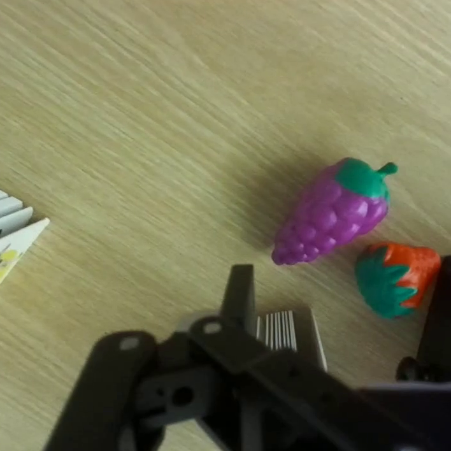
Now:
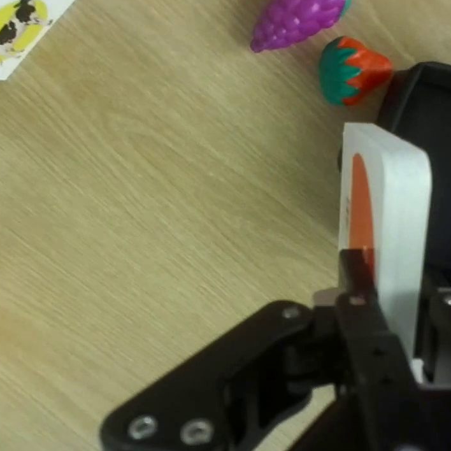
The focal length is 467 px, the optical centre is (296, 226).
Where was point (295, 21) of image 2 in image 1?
[331, 241]
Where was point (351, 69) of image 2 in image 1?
[404, 290]
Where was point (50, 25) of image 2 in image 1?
[19, 257]
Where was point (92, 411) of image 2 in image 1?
out of view
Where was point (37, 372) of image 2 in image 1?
out of view
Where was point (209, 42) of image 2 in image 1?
[219, 251]
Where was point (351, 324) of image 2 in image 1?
on the gripper
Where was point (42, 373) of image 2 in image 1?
out of view
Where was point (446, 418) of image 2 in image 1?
on the gripper
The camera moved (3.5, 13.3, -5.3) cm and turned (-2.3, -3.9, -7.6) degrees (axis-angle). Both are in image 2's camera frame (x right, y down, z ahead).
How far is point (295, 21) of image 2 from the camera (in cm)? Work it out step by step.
In image 1: (331, 241)
Lens distortion: small
With the camera's turn undone = (331, 241) rotated by (2.3, 3.9, 7.6) degrees = (362, 229)
Parallax in y = 229 − 21 = 208 px
Pixels from centre = 229 − 226 = 3 px
Depth = (focal length × move down − pixels from centre × move ahead) ÷ parallax = (467 × 13.3 − 3 × (-5.3)) ÷ 208 = (6211.1 − (-15.9)) ÷ 208 = 6227 ÷ 208 = 29.9 cm
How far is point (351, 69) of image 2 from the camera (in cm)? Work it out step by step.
In image 1: (404, 290)
Lens distortion: small
With the camera's turn undone = (404, 290) rotated by (2.3, 3.9, 7.6) degrees = (429, 288)
Parallax in y = 288 − 69 = 219 px
Pixels from centre = 288 − 226 = 62 px
Depth = (focal length × move down − pixels from centre × move ahead) ÷ parallax = (467 × 13.3 − 62 × (-5.3)) ÷ 219 = (6211.1 − (-328.6)) ÷ 219 = 6539.7 ÷ 219 = 29.9 cm
